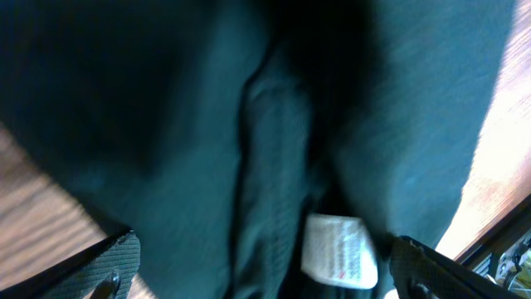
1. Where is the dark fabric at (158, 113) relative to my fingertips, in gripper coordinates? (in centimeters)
The gripper should go 3.8cm left, 4.2cm up and 2.2cm forward.
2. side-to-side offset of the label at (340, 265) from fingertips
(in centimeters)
Just about 3.1cm right.
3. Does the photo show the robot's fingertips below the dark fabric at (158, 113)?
Yes.
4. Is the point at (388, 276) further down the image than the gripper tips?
Yes.
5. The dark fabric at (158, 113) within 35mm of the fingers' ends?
No.
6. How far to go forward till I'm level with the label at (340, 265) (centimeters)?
0.6cm along the approach axis.
